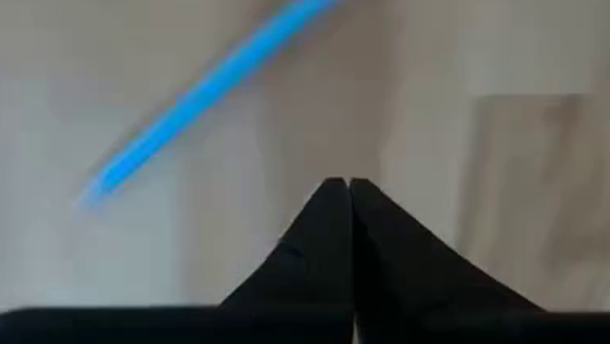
How far past the fingertips, in the pointing direction, is the blue pencil @ (296, 15) in mm?
Answer:
Something like 72 millimeters.
Align with the blue pencil @ (296, 15): left or right?
Answer:
Left!
The blue pencil @ (296, 15): how far above or below the gripper axis, as the wrist camera sees it in mm?
Answer:
Around 29 millimeters up, I think.
